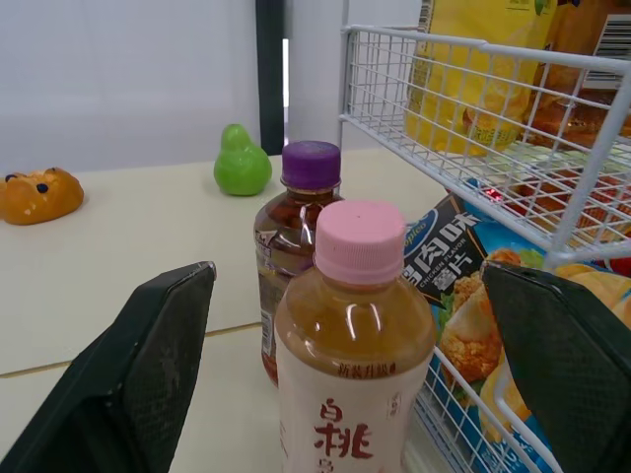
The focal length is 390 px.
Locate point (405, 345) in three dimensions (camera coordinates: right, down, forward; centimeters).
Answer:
(2.9, 3.5, 12.6)

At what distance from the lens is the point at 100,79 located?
2.111 feet

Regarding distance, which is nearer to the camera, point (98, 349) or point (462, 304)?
point (98, 349)

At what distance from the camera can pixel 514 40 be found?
0.181 m

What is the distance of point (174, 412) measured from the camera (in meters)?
0.072

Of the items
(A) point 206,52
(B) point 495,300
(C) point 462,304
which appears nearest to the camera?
(B) point 495,300

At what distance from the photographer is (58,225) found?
0.428 meters

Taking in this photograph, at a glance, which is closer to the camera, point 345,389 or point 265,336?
point 345,389

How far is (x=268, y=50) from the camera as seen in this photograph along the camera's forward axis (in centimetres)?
68.4

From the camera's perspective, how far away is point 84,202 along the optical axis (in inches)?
18.84

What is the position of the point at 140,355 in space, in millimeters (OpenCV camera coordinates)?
(-28, 18, 61)

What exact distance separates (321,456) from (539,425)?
0.087 m

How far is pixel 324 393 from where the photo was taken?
0.127 meters

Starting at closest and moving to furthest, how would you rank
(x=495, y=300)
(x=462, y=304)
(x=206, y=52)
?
1. (x=495, y=300)
2. (x=462, y=304)
3. (x=206, y=52)

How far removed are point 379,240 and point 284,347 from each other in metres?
0.050

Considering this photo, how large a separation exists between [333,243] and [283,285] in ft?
0.295

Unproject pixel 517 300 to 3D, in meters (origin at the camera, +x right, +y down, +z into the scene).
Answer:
(0.044, 0.014, 0.085)

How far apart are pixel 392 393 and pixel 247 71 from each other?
0.698m

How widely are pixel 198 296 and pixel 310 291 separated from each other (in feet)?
0.178

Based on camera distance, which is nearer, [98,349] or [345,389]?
[98,349]

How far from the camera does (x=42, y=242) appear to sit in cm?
39.7

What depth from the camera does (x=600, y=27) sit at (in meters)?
0.187

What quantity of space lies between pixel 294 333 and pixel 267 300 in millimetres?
91
